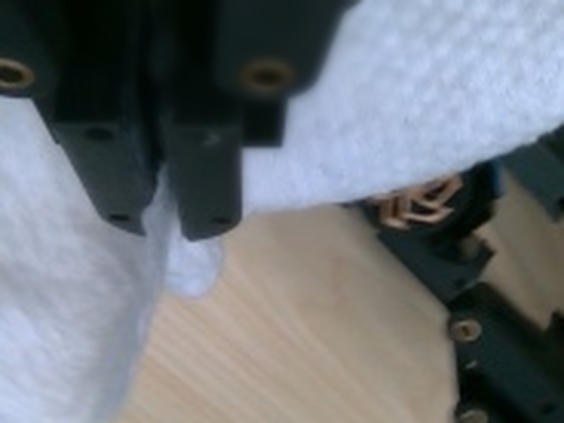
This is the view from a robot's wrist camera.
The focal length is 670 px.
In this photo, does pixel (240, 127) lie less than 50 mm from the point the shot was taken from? no
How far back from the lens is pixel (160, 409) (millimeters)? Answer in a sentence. The camera is separated from pixel (160, 409) by 265 mm.
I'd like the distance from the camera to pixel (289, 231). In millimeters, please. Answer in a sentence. Pixel (289, 231) is at a depth of 216 mm.
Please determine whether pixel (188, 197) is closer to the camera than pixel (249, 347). yes
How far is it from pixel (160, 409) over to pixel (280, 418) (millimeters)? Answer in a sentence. The 3D distance between pixel (160, 409) and pixel (280, 418) comes to 50 mm.
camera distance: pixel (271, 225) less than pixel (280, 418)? yes
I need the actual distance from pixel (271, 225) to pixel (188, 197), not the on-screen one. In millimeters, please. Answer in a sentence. Going straight from pixel (271, 225) to pixel (188, 197) covers 123 mm.
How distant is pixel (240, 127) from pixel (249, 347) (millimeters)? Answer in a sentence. The distance of pixel (249, 347) from pixel (240, 127) is about 184 mm.
